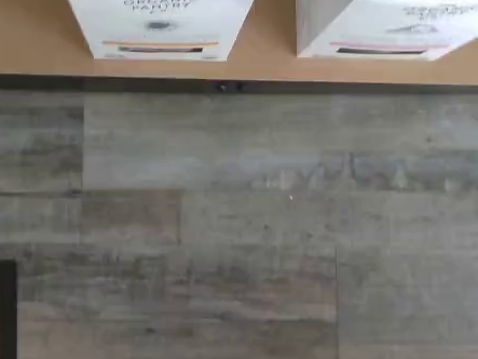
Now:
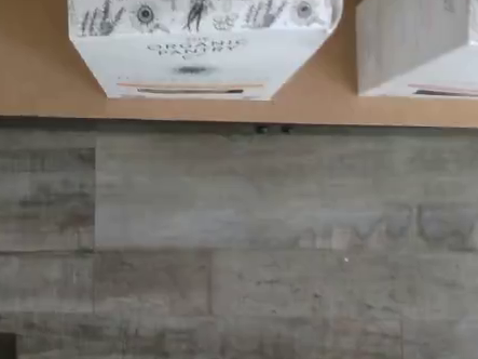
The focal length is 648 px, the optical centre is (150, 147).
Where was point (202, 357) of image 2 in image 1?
[171, 278]
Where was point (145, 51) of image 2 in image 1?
[122, 6]
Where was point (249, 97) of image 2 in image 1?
[208, 58]
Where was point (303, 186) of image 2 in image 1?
[256, 138]
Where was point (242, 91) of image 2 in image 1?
[201, 50]
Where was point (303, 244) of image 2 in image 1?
[256, 185]
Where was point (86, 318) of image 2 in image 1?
[76, 247]
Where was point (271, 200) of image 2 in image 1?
[230, 149]
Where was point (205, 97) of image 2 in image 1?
[173, 58]
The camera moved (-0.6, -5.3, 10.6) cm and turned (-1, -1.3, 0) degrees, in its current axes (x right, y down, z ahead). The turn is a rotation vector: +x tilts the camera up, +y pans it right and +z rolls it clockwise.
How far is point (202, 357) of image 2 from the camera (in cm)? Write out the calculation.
Same point in image 1: (171, 278)
Lens distortion: small
With the camera's turn undone = (171, 278) rotated by (1, 1.3, 0) degrees = (186, 266)
Parallax in y = 266 - 357 = -91 px
Pixels from centre = 266 - 147 = 119 px
Depth = (focal length · move down - pixels from centre · move ahead) / parallax = (648 · (-5.3) - 119 · 10.6) / (-91) = (-3434.4 - 1261.4) / (-91) = -4695.8 / (-91) = 51.6 cm
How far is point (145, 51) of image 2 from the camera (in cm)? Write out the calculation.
Same point in image 1: (122, 6)
Lens distortion: small
With the camera's turn undone = (122, 6) rotated by (1, 1.3, 0) degrees = (137, -6)
Parallax in y = -6 - 51 = -57 px
Pixels from centre = -6 - 147 = -153 px
Depth = (focal length · move down - pixels from centre · move ahead) / parallax = (648 · (-5.3) - (-153) · 10.6) / (-57) = (-3434.4 - (-1621.8)) / (-57) = -1812.6 / (-57) = 31.8 cm
